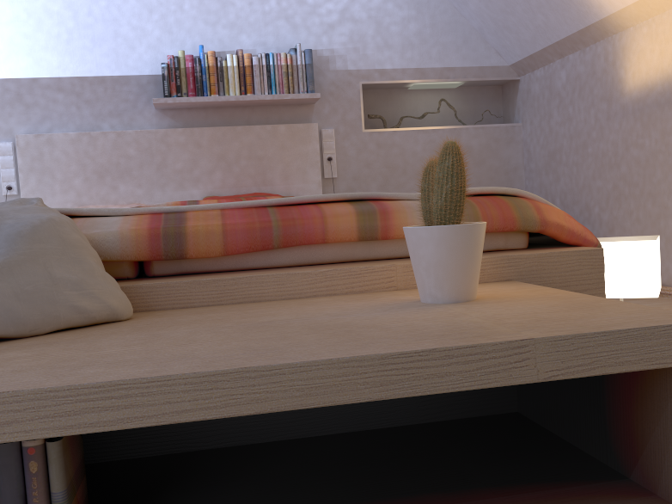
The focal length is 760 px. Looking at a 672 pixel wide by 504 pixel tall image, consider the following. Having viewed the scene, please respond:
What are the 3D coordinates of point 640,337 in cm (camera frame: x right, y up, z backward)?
(37, -10, -92)

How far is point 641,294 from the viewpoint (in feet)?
7.23

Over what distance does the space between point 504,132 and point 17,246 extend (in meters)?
3.89

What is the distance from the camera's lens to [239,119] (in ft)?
14.6

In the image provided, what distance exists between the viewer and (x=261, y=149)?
4382mm

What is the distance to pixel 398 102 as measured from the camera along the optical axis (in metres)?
4.92

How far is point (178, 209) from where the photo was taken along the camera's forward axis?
1660 millimetres

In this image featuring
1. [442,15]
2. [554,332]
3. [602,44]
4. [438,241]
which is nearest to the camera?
[554,332]

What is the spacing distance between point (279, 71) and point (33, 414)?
145 inches

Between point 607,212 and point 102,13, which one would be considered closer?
point 607,212

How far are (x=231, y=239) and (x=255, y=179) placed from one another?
9.42 feet

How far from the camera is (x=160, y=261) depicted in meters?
1.57

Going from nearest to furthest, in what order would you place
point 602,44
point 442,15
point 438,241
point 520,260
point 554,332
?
point 554,332 < point 438,241 < point 520,260 < point 602,44 < point 442,15

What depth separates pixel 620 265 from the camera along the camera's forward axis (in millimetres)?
2222

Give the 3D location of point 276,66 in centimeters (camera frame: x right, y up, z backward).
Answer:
(-33, 103, -428)

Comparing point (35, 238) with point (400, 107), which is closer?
point (35, 238)

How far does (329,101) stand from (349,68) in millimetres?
234

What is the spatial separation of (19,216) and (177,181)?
2977mm

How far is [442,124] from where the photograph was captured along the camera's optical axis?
4980 millimetres

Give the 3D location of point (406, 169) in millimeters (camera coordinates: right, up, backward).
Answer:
(432, 505, -4641)

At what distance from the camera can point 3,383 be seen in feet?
2.77

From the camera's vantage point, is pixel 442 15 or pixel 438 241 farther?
pixel 442 15

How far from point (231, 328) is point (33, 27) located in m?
3.69
